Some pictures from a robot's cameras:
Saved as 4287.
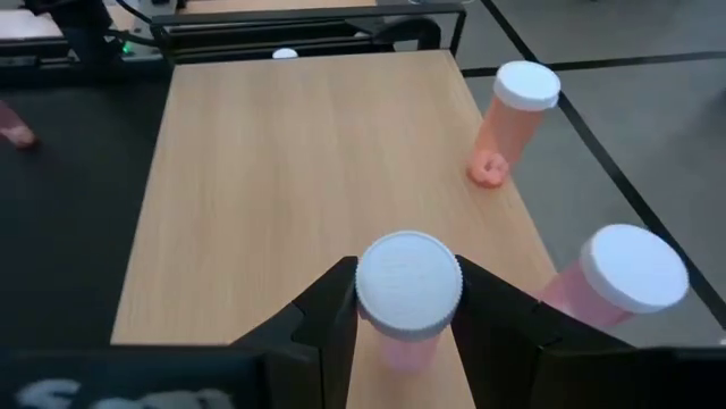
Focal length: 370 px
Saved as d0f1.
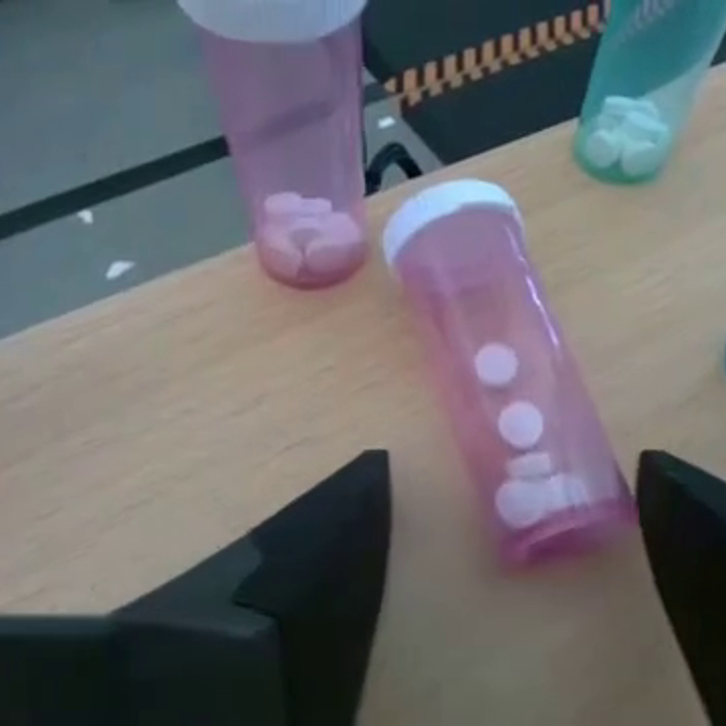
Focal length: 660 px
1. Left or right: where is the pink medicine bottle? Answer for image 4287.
right
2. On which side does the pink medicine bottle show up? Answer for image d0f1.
right
